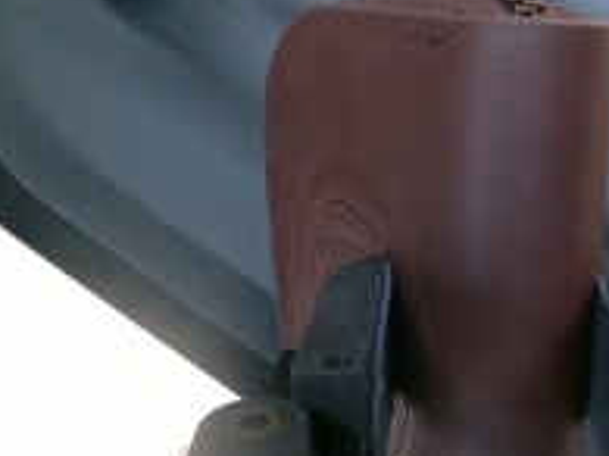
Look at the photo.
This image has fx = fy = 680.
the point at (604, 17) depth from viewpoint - 17.7 centimetres
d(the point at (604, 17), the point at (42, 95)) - 16.5 centimetres
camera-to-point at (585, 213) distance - 8.5 centimetres
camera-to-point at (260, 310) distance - 20.4 centimetres
